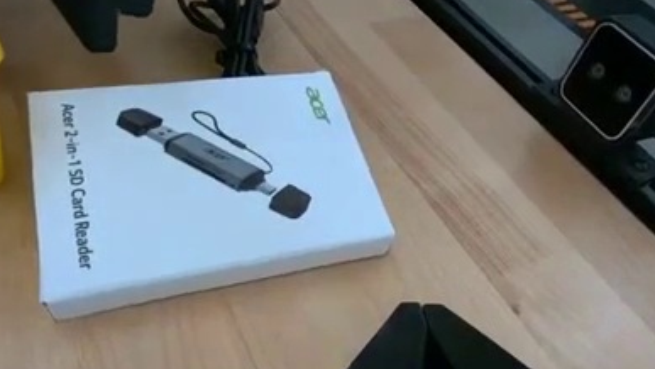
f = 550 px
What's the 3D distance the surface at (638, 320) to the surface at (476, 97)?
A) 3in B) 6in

B

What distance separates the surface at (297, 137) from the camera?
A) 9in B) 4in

A

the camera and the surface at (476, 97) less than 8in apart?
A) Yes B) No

B

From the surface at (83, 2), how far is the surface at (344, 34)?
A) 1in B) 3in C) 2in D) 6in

D

